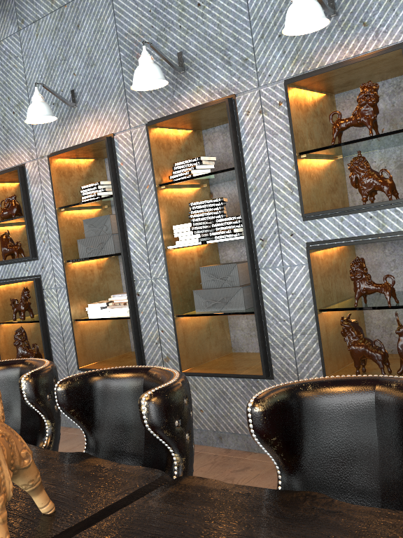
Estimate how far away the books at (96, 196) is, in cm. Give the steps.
Edges: (81, 198), (112, 194)
Actual size ≈ 25.7 cm
Size in the image = √((112 - 81)² + (198 - 194)²) = 31 px
Focal length ≈ 620 px
Depth = focal length · actual size / size in the image = 620 · 25.7 / 31 = 514.0 cm
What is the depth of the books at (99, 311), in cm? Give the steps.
Edges: (86, 310), (109, 310)
Actual size ≈ 18.7 cm
Size in the image = 109 - 86 = 23 px
Depth = focal length · actual size / size in the image = 620 · 18.7 / 23 = 504.1 cm
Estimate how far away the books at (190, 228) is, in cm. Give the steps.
Edges: (172, 229), (211, 227)
Actual size ≈ 27.1 cm
Size in the image = √((211 - 172)² + (229 - 227)²) = 39 px
Depth = focal length · actual size / size in the image = 620 · 27.1 / 39 = 430.8 cm
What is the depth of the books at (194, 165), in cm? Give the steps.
Edges: (174, 165), (214, 163)
Actual size ≈ 28.7 cm
Size in the image = √((214 - 174)² + (165 - 163)²) = 40 px
Depth = focal length · actual size / size in the image = 620 · 28.7 / 40 = 444.9 cm
